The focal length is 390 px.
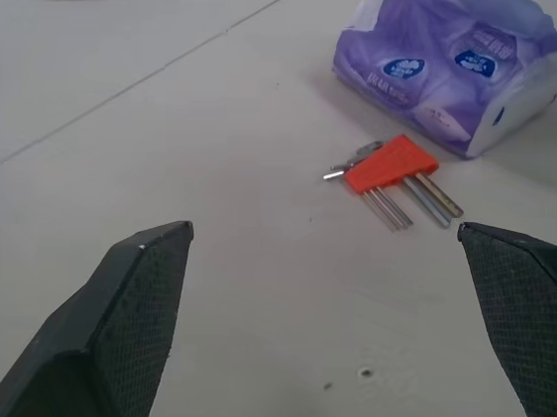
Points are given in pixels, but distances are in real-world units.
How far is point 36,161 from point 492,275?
24.7 centimetres

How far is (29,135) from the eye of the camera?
25.1 cm

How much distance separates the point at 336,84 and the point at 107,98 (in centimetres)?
16.0

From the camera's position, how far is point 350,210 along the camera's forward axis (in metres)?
0.201

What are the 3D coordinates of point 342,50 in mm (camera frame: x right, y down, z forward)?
(43, -106, 257)

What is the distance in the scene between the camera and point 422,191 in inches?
8.11

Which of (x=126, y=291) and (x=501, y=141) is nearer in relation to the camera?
(x=126, y=291)

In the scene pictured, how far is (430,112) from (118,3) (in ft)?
1.054

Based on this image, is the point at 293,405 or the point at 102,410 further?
the point at 293,405

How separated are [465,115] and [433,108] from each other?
1.8 centimetres

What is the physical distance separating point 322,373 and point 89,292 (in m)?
0.105

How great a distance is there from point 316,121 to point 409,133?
2.31 inches

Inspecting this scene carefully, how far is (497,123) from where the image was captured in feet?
0.699

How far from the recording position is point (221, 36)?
32.4cm

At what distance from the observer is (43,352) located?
0.184 ft

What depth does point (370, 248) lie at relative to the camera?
0.185 meters

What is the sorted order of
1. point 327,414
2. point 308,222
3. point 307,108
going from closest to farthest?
1. point 327,414
2. point 308,222
3. point 307,108

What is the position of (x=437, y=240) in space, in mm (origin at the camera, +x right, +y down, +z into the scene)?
(77, 15, 186)

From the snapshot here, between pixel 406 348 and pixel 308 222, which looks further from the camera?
pixel 308 222

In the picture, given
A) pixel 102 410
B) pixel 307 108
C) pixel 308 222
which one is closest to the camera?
pixel 102 410

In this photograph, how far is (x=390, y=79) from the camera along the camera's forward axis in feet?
0.757

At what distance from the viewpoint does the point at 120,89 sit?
279 millimetres

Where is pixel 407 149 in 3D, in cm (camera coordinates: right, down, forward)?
(7.3, -3.4, 21.8)
